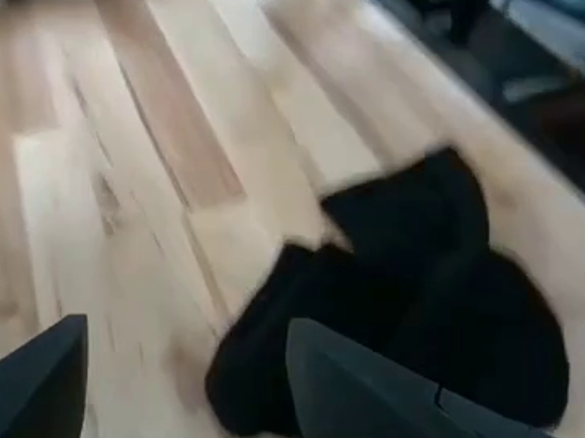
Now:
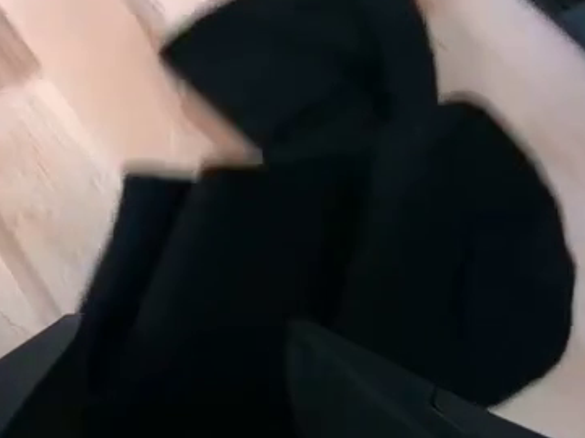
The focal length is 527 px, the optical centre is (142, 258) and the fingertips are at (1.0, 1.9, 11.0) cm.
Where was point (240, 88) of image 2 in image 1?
[364, 228]
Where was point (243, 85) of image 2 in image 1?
[366, 226]
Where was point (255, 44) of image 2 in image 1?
[378, 205]
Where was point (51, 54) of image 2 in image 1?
[253, 191]
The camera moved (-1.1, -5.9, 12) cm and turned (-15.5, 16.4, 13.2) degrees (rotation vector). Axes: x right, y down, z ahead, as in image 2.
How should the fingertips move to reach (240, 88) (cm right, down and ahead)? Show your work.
Match in image 1: (364, 228)
Lens distortion: small
With the camera's turn undone = (364, 228) rotated by (15.5, -16.4, -13.2) degrees = (182, 54)
Disparity in x = 182 − 240 = -58 px
Pixels from centre = 182 − 142 = 40 px
Depth = (focal length × move right − pixels from centre × move ahead) ÷ disparity = (527 × (-1.1) − 40 × 12) ÷ (-58) = (-579.7 − 480) ÷ (-58) = -1059.7 ÷ (-58) = 18.3 cm
Right of the camera = (x − centre x) × depth ÷ focal length = (240 − 142) × 18.3 ÷ 527 = 3.4 cm
Down from the camera = (y − centre y) × depth ÷ focal length = (88 − 258) × 18.3 ÷ 527 = -5.9 cm
From the fingertips = (right, down, depth) − fingertips = (3.4, -5.9, 18.3) − (1.0, 1.9, 11.0) = (2.4, -7.8, 7.3) cm
Between the fingers? no
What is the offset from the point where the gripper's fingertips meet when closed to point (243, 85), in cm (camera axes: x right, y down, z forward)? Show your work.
Match in image 1: (366, 226)
Lens distortion: small
With the camera's turn undone = (366, 226) rotated by (15.5, -16.4, -13.2) degrees = (183, 51)
Disparity in x = 183 − 243 = -60 px
Pixels from centre = 183 − 142 = 41 px
Depth = (focal length × move right − pixels from centre × move ahead) ÷ disparity = (527 × (-1.1) − 41 × 12) ÷ (-60) = (-579.7 − 492) ÷ (-60) = -1071.7 ÷ (-60) = 17.9 cm
Right of the camera = (x − centre x) × depth ÷ focal length = (243 − 142) × 17.9 ÷ 527 = 3.4 cm
Down from the camera = (y − centre y) × depth ÷ focal length = (85 − 258) × 17.9 ÷ 527 = -5.9 cm
From the fingertips = (right, down, depth) − fingertips = (3.4, -5.9, 17.9) − (1.0, 1.9, 11.0) = (2.4, -7.8, 6.9) cm
Between the fingers? no
